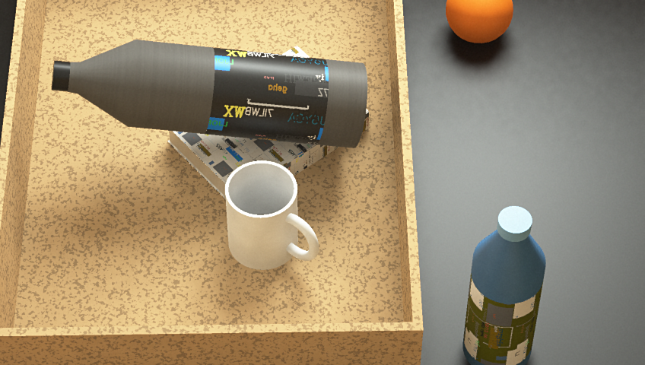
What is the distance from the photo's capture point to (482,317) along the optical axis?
5.560 ft

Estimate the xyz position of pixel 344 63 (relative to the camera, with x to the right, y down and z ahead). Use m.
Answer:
(0.022, -0.121, 1.855)

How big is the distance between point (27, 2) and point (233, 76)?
257 mm

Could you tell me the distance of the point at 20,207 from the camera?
184.2cm

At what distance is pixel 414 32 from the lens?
2037 mm

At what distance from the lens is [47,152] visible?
75.80 inches

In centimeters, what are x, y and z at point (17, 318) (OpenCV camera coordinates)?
(-29.9, 13.3, 179.6)

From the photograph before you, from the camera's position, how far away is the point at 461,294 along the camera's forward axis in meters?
1.818

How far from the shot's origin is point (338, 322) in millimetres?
1794

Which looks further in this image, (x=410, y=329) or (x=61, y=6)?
(x=61, y=6)

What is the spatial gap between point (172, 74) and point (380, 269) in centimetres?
28.5

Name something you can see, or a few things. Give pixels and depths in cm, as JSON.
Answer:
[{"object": "mug", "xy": [268, 231], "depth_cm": 178.3}]

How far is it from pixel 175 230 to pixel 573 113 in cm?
44.9

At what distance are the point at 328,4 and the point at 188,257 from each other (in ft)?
1.244

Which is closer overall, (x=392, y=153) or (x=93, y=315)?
(x=93, y=315)

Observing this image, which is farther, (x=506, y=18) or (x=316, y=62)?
(x=506, y=18)

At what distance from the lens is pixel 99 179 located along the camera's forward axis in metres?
1.903

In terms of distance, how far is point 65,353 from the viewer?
1.667 m
